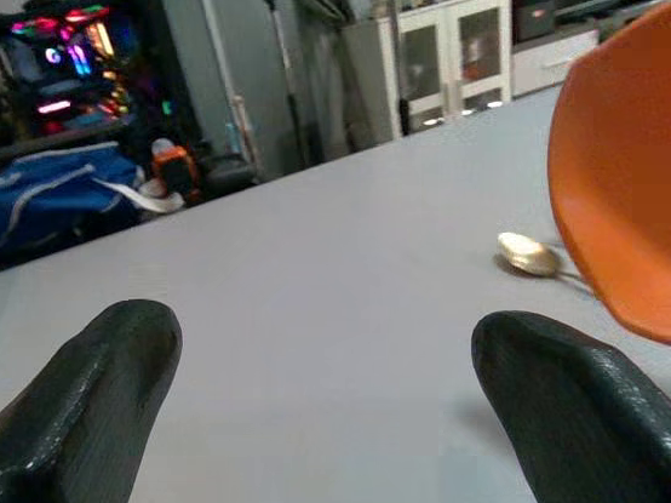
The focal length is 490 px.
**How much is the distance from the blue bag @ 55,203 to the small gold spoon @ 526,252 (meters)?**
0.721 m.

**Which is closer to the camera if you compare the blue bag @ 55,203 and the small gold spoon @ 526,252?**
The small gold spoon.

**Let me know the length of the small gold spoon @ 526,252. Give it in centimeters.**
5.5 cm.

